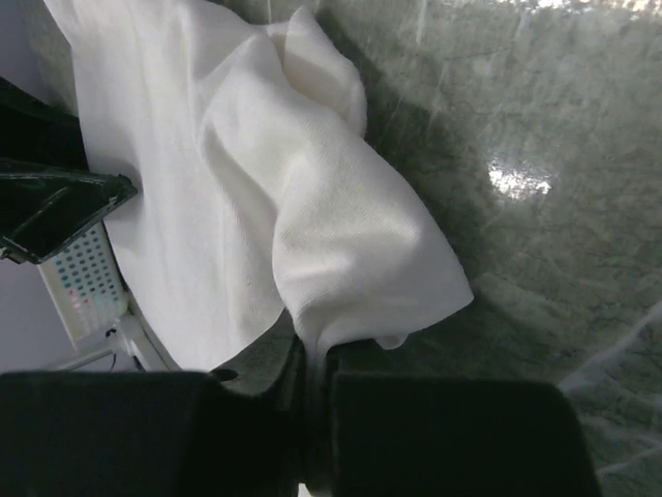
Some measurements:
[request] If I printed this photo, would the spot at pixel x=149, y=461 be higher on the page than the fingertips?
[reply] No.
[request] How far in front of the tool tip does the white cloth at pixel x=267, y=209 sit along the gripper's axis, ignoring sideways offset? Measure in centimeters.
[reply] 1.9
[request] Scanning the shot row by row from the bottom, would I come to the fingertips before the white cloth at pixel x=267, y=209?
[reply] Yes.
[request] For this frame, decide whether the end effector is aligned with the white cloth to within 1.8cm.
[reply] No.
